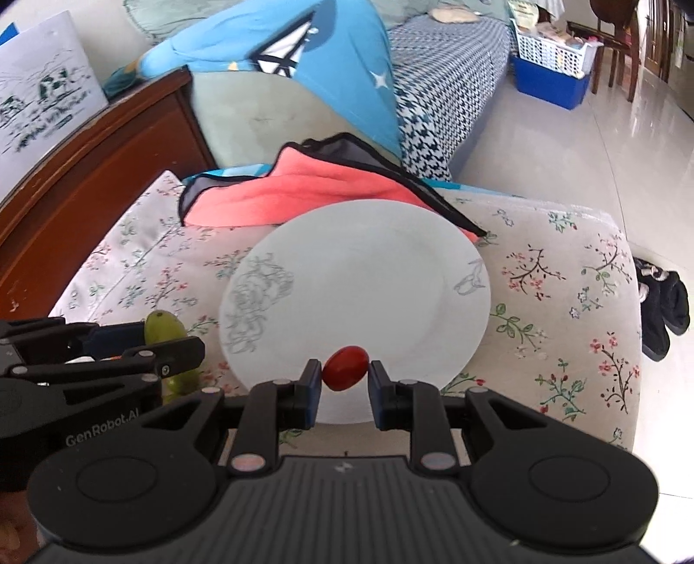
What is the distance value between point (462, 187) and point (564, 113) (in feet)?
4.50

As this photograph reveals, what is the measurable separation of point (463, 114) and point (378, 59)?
45.6 centimetres

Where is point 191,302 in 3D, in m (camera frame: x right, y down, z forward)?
(-0.140, 0.010, 0.279)

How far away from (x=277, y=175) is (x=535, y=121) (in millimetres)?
1273

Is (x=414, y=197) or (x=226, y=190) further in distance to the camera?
(x=226, y=190)

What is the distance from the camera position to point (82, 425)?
65 mm

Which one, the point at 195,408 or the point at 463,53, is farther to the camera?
the point at 463,53

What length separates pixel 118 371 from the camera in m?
0.10

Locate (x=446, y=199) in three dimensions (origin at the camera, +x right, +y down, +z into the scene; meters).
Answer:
(0.105, -0.093, 0.304)

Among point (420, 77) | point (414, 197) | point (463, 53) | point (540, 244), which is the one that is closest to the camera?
point (540, 244)

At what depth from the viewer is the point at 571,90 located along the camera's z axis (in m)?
0.99

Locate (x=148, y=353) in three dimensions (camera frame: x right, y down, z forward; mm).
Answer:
(-85, 27, 122)

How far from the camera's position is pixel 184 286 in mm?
296

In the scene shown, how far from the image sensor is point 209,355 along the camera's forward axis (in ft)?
0.78

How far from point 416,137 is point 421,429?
41.4 centimetres

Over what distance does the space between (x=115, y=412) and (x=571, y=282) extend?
0.972ft

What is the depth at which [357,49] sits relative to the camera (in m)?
0.26

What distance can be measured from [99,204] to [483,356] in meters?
0.46

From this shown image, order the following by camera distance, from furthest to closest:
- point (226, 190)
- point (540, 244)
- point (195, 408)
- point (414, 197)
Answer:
point (226, 190) > point (414, 197) > point (540, 244) > point (195, 408)

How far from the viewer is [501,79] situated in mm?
987

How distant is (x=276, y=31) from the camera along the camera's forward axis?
0.27 metres

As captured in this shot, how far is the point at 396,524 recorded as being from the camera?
0.135 feet

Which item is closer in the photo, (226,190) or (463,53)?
(226,190)
